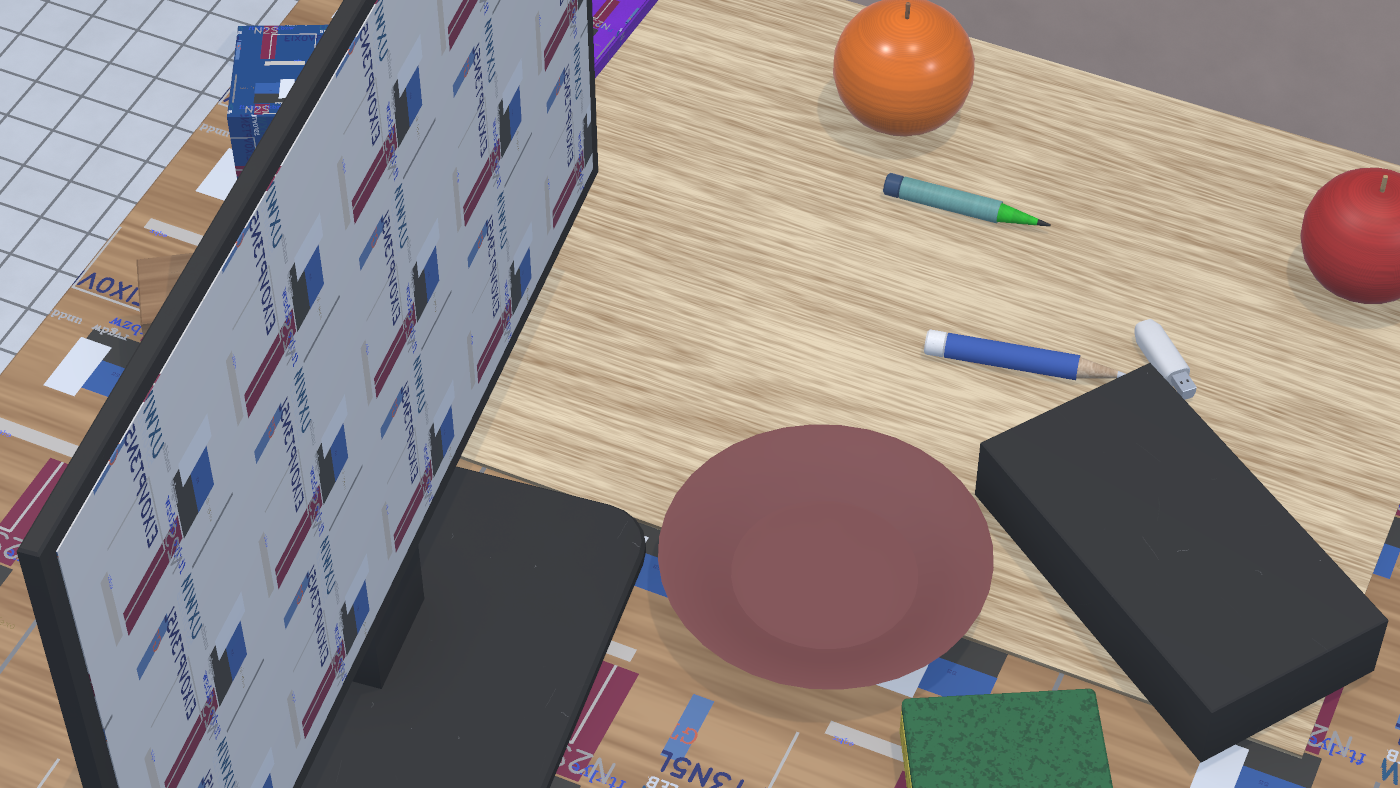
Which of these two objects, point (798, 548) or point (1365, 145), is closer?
point (798, 548)

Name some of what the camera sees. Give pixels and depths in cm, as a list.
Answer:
- marker (1014, 356): 151.9 cm

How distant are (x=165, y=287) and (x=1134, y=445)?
48.9 cm

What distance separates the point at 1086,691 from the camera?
137.0 cm

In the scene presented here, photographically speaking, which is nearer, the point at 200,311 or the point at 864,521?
the point at 200,311

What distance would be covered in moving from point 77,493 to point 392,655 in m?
0.44

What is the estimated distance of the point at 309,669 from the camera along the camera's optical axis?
1244 mm

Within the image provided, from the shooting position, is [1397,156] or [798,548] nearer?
[798,548]

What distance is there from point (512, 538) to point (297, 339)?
331mm

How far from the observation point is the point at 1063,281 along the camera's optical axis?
5.146ft

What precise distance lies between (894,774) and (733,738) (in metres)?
0.08

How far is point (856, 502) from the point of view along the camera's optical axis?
1465 millimetres

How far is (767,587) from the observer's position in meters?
1.43

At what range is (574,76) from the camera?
1427 mm

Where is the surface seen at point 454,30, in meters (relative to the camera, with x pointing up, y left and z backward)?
(0.150, 0.101, -1.232)

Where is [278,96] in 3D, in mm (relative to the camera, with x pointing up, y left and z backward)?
(140, 198, -1407)

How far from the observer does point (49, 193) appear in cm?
273.7

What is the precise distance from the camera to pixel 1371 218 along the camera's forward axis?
1512 mm
